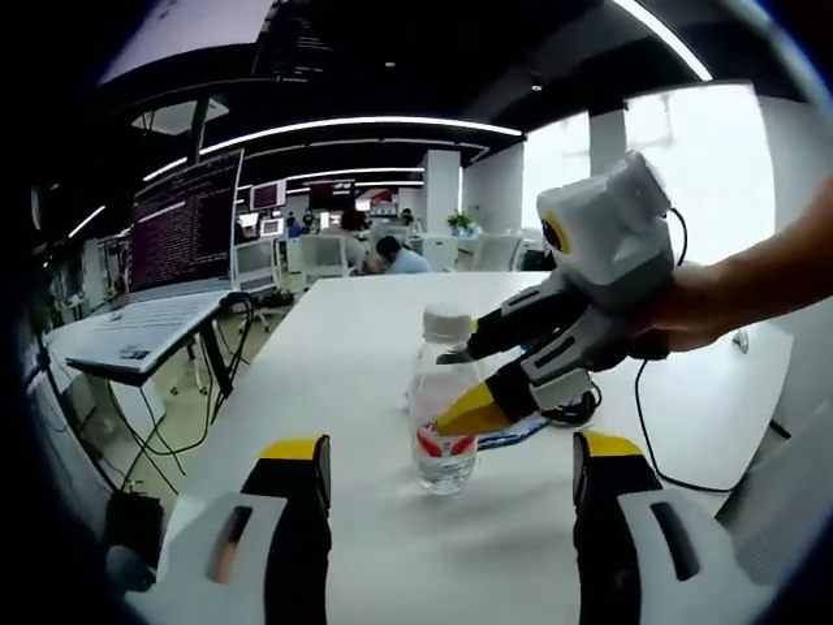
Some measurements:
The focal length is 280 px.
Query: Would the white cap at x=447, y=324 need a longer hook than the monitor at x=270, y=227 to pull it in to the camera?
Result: No
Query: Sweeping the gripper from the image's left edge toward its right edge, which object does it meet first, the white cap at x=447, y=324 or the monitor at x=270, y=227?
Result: The monitor
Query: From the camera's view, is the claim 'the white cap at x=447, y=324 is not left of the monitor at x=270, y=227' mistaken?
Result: No
